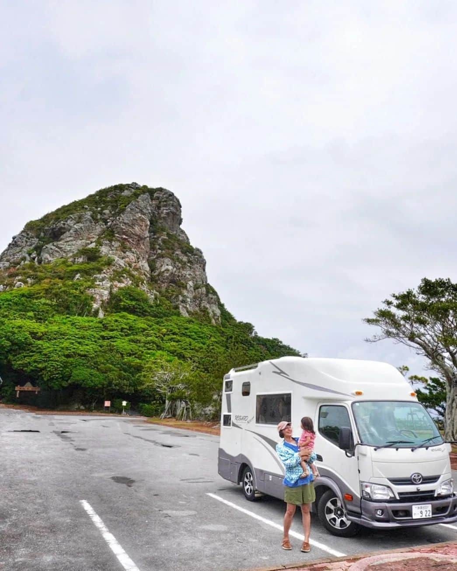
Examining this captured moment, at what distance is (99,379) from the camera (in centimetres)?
5662

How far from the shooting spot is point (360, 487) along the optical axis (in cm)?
681

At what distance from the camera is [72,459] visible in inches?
614

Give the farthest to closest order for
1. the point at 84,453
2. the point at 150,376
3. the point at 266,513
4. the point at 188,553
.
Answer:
the point at 150,376
the point at 84,453
the point at 266,513
the point at 188,553

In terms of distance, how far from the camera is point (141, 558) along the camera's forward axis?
6.04m

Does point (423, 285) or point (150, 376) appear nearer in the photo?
point (423, 285)

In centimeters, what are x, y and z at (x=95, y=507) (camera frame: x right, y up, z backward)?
(-262, -438, -891)

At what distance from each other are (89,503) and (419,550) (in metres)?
6.29

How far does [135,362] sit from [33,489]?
168 feet

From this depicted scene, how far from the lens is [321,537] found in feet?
23.6

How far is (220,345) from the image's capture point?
78.0m

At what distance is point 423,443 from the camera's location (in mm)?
7223

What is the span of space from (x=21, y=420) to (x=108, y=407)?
86.5ft

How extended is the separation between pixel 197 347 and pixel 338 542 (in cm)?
6752

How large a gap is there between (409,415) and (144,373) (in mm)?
49289

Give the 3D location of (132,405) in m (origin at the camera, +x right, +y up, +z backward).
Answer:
(-12.91, -16.16, -60.62)

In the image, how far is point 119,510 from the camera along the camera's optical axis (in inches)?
344

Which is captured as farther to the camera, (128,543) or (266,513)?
(266,513)

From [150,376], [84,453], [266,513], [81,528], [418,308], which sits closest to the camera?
[81,528]

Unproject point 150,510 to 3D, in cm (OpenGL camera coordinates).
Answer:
(-152, -439, -882)

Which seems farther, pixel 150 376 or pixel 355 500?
pixel 150 376

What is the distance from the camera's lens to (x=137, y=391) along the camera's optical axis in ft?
196

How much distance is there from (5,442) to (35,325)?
170ft
